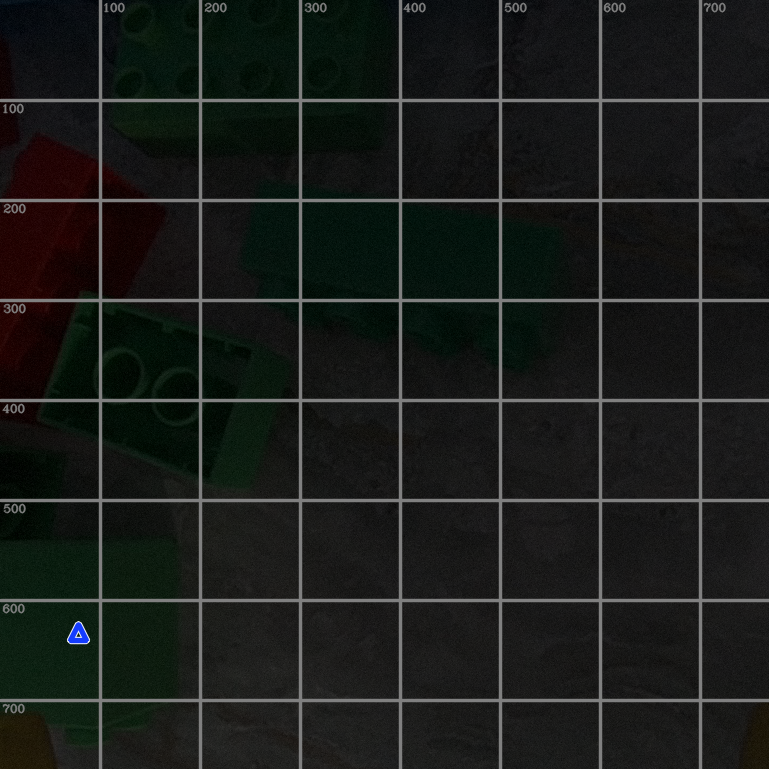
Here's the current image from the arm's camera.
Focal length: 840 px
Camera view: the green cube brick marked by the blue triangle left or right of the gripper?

left

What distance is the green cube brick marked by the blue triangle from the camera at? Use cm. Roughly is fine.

17

